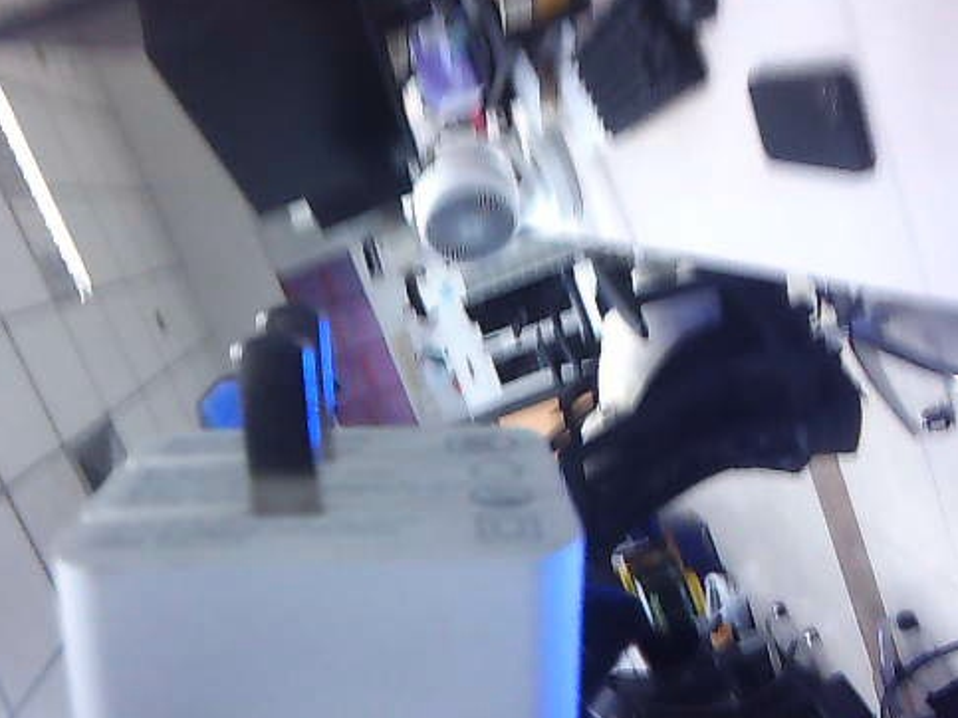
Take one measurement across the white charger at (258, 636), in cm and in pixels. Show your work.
Actual size ≈ 4.5 cm
Edge pixels: (66, 636), (578, 636)
Size in pixels = 578 - 66 = 512 px
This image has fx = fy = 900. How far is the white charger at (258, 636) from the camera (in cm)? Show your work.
Distance = focal length · actual size / size in pixels = 900 · 4.5 / 512 = 7.9 cm
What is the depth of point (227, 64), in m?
1.226
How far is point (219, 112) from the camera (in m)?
1.305
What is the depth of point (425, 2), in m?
1.289
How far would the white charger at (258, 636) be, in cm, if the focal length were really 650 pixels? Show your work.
Distance = focal length · actual size / size in pixels = 650 · 4.5 / 512 = 5.7 cm
